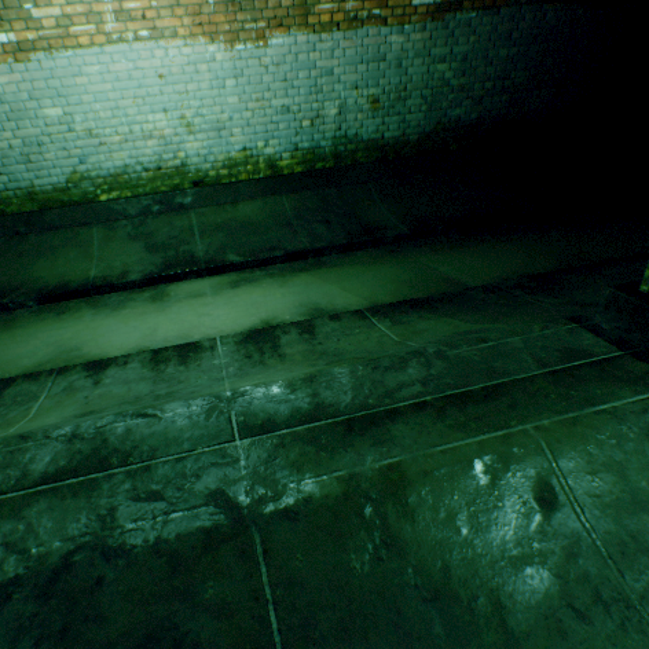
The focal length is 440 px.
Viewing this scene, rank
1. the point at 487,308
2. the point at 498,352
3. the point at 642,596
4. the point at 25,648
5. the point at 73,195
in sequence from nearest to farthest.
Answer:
the point at 25,648 < the point at 642,596 < the point at 498,352 < the point at 487,308 < the point at 73,195

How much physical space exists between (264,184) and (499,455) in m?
5.12

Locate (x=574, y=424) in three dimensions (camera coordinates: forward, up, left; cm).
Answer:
(202, -44, -109)

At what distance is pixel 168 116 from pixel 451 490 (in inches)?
216

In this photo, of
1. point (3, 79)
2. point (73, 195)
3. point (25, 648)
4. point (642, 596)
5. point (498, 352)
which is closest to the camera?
point (25, 648)

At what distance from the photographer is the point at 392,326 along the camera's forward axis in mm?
3488

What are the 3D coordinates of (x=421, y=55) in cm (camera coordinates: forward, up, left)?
(609, 351, -124)

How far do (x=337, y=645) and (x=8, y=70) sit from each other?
6225mm

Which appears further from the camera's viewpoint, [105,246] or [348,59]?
[348,59]

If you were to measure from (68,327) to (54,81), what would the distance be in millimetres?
2987

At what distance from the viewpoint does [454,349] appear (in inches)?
102

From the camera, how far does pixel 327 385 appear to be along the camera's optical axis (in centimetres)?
233

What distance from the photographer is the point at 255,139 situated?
19.3 ft

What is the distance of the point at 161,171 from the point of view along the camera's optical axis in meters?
5.69

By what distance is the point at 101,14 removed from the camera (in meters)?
4.78

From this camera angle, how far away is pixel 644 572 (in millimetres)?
1683

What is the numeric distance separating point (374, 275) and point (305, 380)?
2589 millimetres

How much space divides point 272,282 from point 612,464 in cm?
350

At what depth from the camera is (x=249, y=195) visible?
20.0 feet

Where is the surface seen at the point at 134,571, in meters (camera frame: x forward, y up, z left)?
(1.49, -0.89, 0.69)

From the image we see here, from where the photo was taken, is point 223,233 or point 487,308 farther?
point 223,233

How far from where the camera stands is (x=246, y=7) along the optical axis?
17.1 feet
